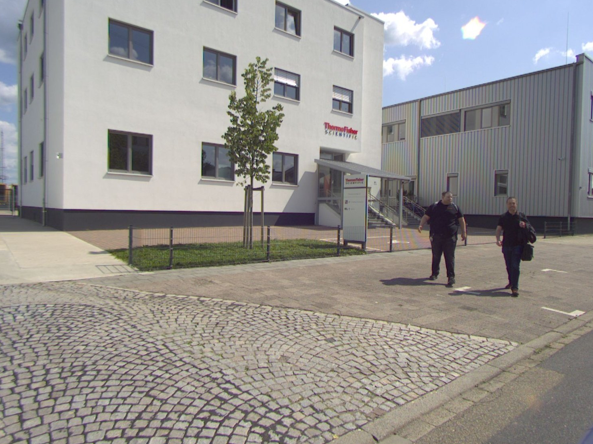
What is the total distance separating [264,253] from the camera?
1069 centimetres

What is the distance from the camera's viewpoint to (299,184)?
2308 cm

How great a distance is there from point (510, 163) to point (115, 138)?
2547 cm

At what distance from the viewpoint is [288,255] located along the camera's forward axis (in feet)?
34.5

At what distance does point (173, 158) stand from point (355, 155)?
1341 cm

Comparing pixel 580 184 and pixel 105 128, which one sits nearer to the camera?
pixel 105 128

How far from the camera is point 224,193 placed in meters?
20.1

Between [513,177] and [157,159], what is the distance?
77.3 ft

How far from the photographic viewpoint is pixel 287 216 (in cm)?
2272

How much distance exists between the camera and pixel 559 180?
25.6 metres

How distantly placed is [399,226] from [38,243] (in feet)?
60.4

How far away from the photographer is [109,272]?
7917mm

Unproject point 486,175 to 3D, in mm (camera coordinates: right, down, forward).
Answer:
(13975, -3250, 29239)

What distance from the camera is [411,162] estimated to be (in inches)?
1346

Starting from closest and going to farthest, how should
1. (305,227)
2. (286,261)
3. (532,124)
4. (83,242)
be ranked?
1. (286,261)
2. (83,242)
3. (305,227)
4. (532,124)

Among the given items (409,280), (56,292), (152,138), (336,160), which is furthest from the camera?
(336,160)

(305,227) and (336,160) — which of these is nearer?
(305,227)

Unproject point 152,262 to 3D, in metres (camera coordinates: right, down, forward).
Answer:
(-3.15, 0.86, 8.73)

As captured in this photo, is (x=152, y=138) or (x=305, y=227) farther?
(x=305, y=227)

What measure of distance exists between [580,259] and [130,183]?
17121 mm

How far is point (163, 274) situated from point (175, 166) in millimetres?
11438

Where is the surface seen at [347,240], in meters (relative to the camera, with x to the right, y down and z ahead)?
(1.71, 0.60, 13.39)

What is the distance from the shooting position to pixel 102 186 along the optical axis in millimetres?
16490
